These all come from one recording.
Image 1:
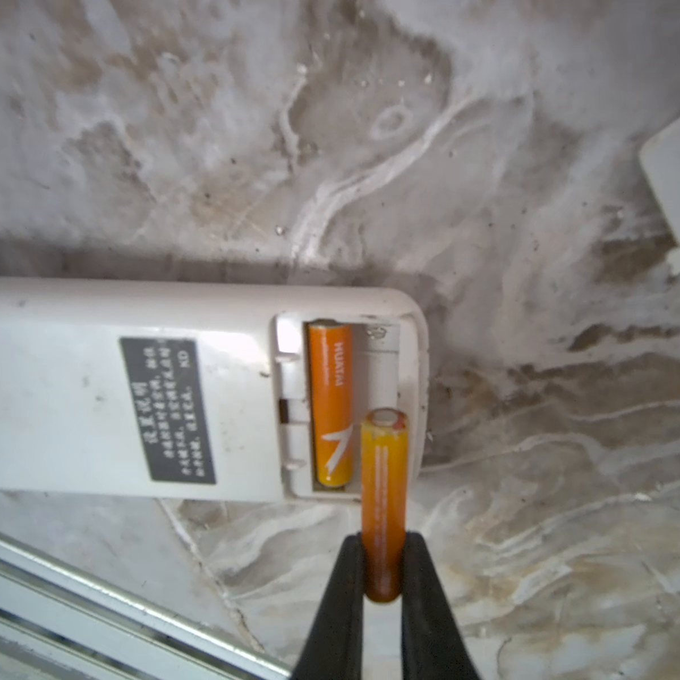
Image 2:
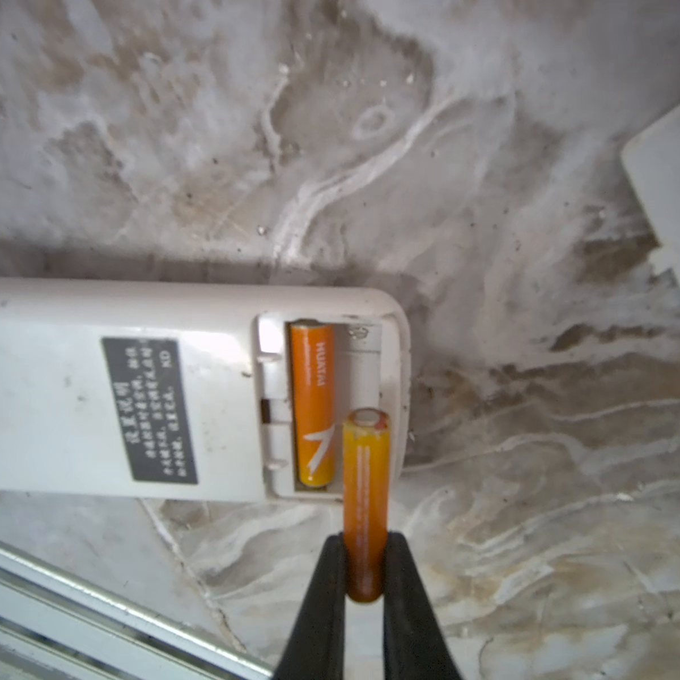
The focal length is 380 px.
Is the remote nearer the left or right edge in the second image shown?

Left

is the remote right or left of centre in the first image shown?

Left

